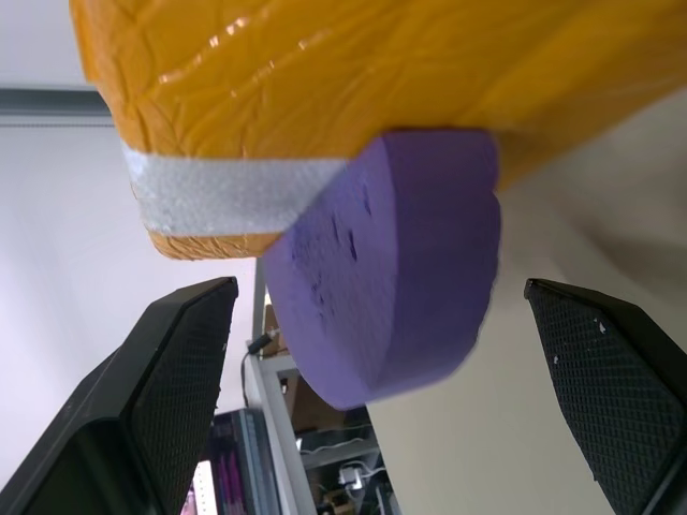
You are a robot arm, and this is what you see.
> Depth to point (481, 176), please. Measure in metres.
0.072
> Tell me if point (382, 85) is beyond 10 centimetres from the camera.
Nope
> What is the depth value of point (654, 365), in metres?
0.063
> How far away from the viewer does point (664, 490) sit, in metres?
0.061
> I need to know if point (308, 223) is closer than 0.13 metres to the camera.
Yep
